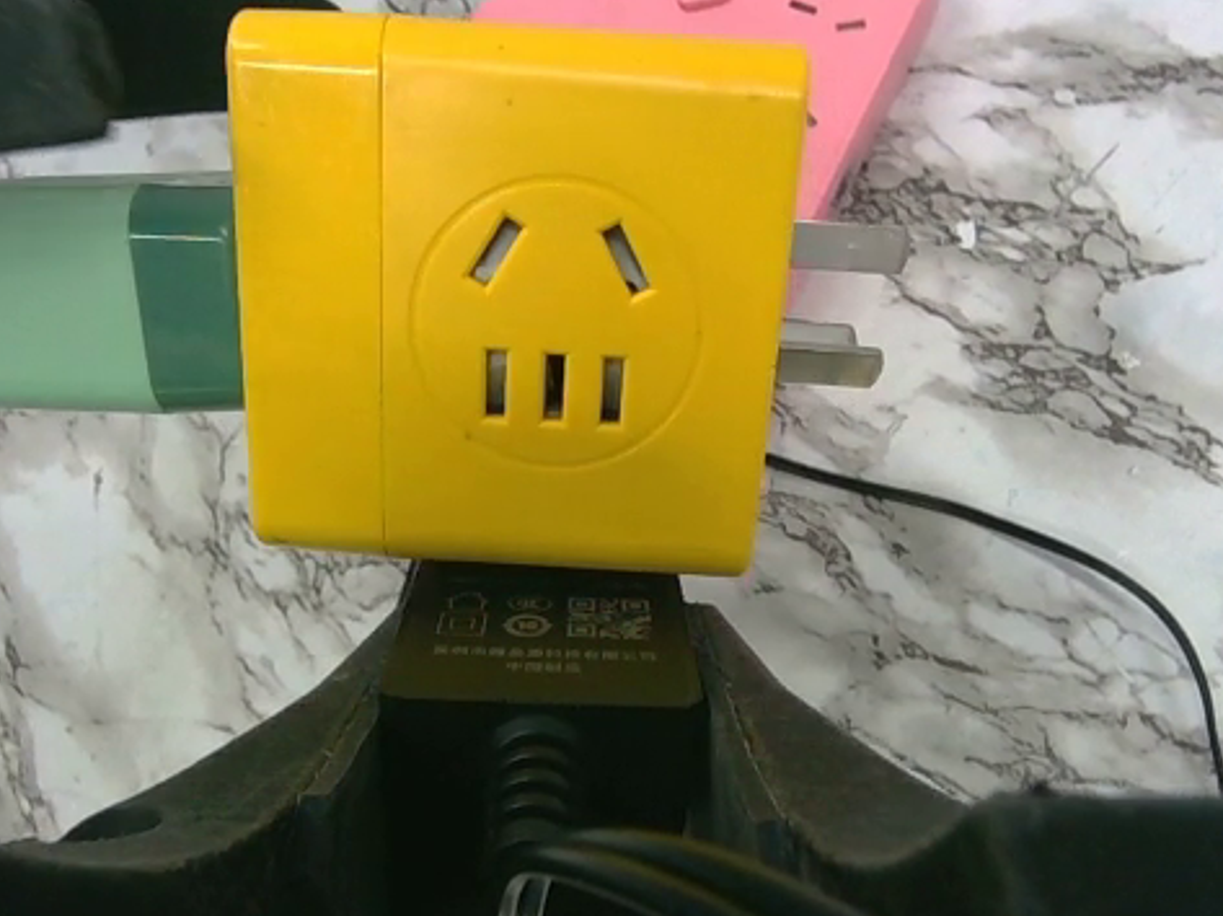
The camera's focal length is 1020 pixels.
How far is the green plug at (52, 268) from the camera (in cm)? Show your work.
Real size ≈ 2.6 cm
Opposite edges: (50, 179), (57, 407)
Size in the image = √((57 - 50)² + (407 - 179)²) = 228 px
Depth = focal length · real size / size in the image = 1020 · 2.6 / 228 = 11.6 cm
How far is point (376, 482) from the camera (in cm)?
11.5
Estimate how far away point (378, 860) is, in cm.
9.8
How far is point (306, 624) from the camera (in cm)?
32.1
